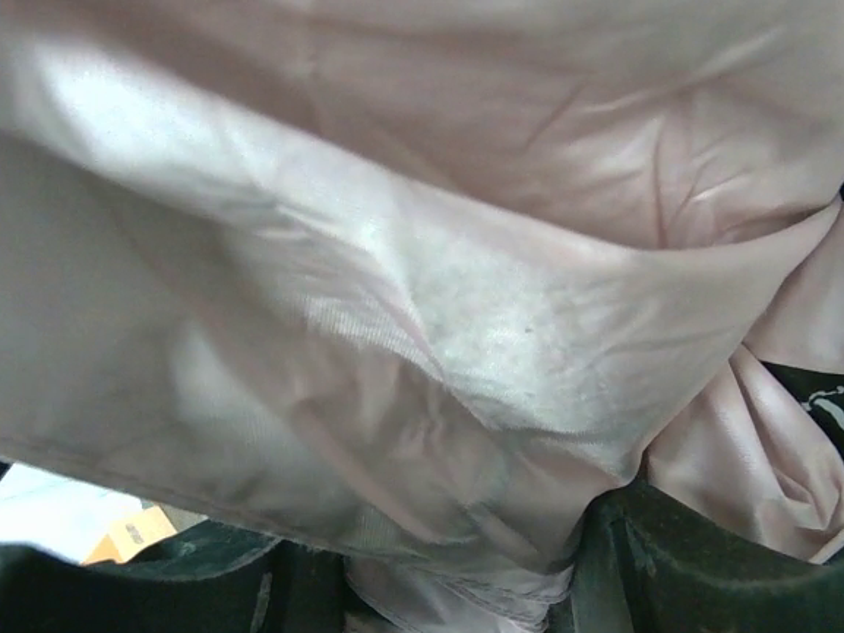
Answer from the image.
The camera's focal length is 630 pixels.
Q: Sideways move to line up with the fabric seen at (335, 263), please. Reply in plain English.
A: Best guess: 0.7 inches left.
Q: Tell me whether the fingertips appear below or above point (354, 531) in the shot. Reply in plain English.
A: In the shot, the fingertips are above point (354, 531).
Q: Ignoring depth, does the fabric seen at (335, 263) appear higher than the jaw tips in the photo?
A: Yes.
